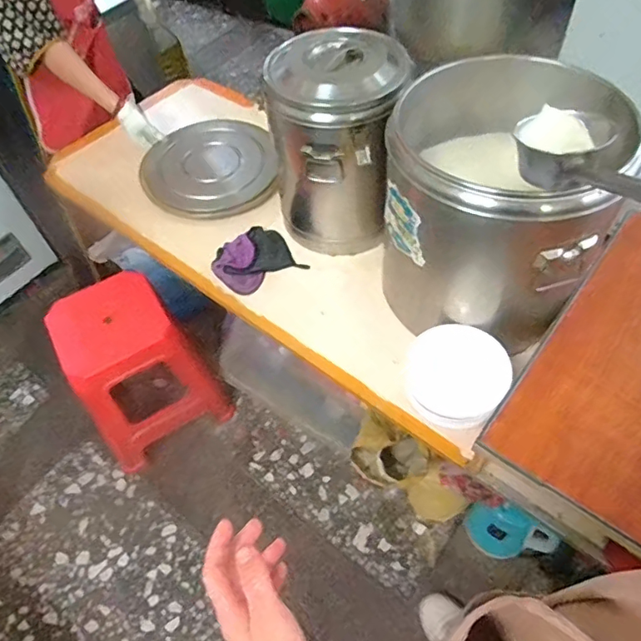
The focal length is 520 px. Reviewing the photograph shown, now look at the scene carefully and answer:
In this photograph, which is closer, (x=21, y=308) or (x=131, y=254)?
(x=131, y=254)

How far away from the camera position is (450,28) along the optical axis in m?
1.869

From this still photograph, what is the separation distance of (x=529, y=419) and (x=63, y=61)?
128.2cm

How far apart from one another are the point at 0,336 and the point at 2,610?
37.30 inches

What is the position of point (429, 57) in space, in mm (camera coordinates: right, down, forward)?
(434, -1046, 2046)

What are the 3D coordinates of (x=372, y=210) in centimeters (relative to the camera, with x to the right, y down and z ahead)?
(10.7, -22.7, 106.0)

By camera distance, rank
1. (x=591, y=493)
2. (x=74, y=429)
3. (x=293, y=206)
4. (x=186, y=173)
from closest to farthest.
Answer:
1. (x=591, y=493)
2. (x=293, y=206)
3. (x=186, y=173)
4. (x=74, y=429)

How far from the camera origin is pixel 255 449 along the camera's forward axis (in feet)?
5.335

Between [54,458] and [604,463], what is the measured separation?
164.0cm

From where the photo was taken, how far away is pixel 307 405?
5.105 feet

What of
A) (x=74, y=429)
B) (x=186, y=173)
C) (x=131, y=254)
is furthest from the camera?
(x=74, y=429)

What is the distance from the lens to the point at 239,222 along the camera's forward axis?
1272 mm

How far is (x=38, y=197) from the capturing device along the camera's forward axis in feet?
5.927

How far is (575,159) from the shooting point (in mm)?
631

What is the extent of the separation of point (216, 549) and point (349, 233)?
0.821m

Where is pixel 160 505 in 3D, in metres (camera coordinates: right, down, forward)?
(-0.477, 0.551, 1.534)

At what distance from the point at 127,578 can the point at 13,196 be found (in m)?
1.309

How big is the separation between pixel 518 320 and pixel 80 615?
1341 mm

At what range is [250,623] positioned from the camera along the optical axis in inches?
14.36

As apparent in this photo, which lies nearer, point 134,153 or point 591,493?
point 591,493

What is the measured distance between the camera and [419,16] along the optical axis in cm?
190.5

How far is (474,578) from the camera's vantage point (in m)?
1.377

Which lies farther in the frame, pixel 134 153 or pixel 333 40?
pixel 134 153
